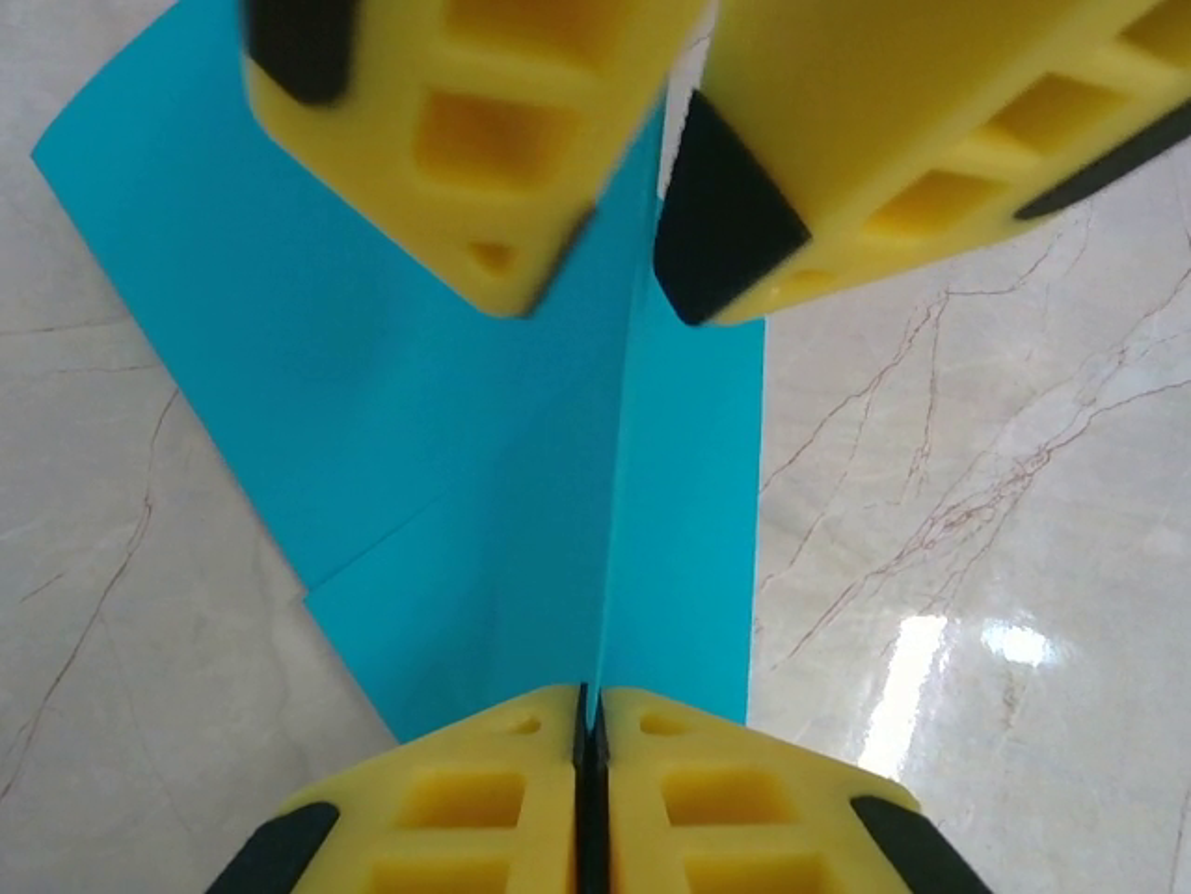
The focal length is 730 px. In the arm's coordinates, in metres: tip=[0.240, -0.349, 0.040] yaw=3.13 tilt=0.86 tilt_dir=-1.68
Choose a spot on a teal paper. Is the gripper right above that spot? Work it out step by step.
Teal paper: pixel (468, 468)
Spot straight below the gripper: (573, 732)
Error right in the image ≈ -0.018 m
Error up in the image ≈ 0.042 m
Image right, in the arm's axes = (cos(yaw), sin(yaw)) = (cos(3.13), sin(3.13)) = (-1.000, 0.012)
Image up, in the arm's axes = (-sin(yaw), cos(yaw)) = (-0.012, -1.000)
Move = error right × image right + error up × image up = -0.018 × (-1.000, 0.012) + 0.042 × (-0.012, -1.000) = (0.017, -0.042) m
Target = tip + move = (0.240, -0.349) + (0.017, -0.042) = (0.257, -0.391) m
Distance to move = √(0.017² + (-0.042)²) = 0.045 m
Lined up (within 0.02 m)? 0.045 ≥ 0.02, so no
